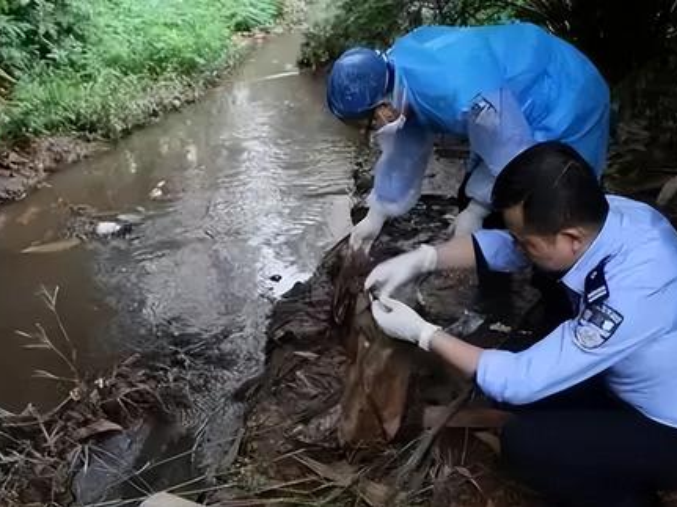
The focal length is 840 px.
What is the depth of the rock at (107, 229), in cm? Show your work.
Endpoints: (93, 228), (124, 227)
Actual span ≈ 19.8 cm
Span in the image = √((124 - 93)² + (228 - 227)²) = 31 px
Distance = focal length × actual span / span in the image = 840 × 19.8 / 31 = 536.5 cm
